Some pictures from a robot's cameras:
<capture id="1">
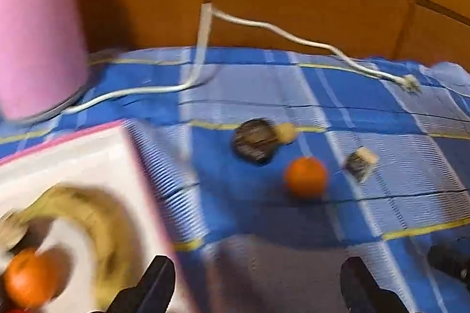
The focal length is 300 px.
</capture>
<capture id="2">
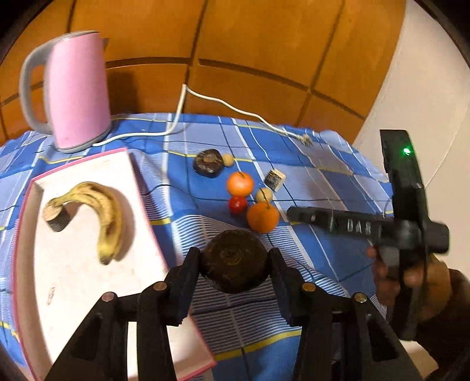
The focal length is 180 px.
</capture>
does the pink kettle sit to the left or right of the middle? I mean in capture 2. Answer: Left.
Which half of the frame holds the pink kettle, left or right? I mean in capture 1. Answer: Left.
